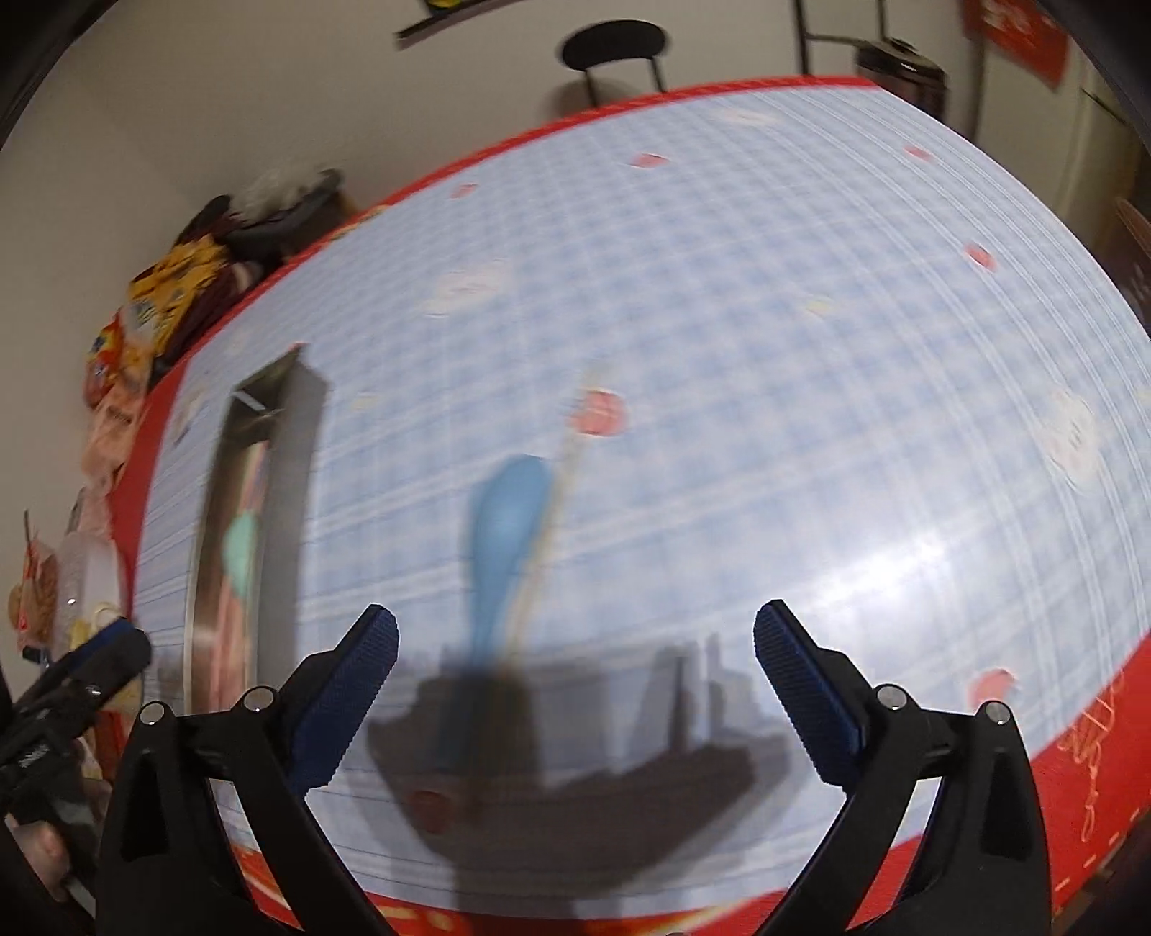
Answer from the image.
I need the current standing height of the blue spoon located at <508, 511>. 1.6 centimetres
